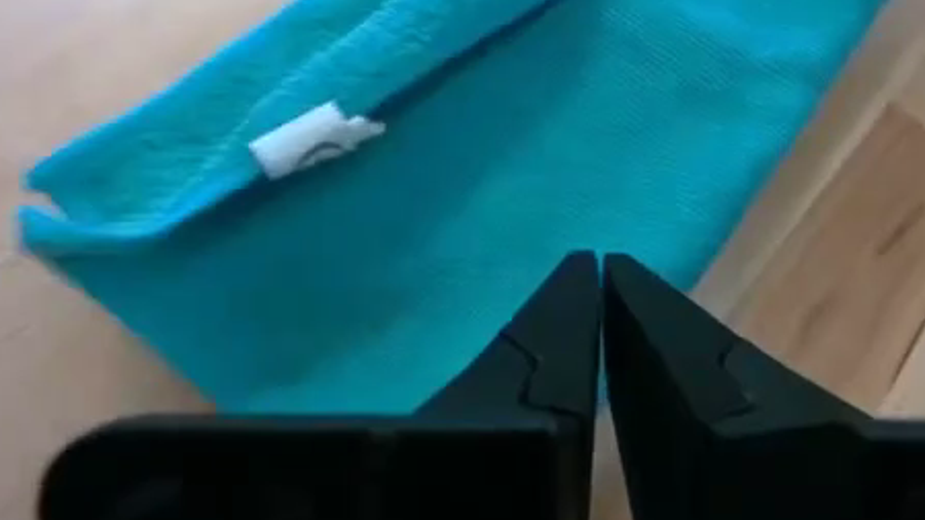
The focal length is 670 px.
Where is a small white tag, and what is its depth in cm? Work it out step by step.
Pixel: (315, 146)
Edge pixels: (259, 166), (362, 115)
Apparent size = sqrt((362 - 259)**2 + (166 - 115)**2) = 115 px
Physical size ~ 2.8 cm
Depth = focal length * physical size / apparent size = 670 * 2.8 / 115 = 16.3 cm
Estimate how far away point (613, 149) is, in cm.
18.5
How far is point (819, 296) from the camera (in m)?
0.182
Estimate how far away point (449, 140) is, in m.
0.178
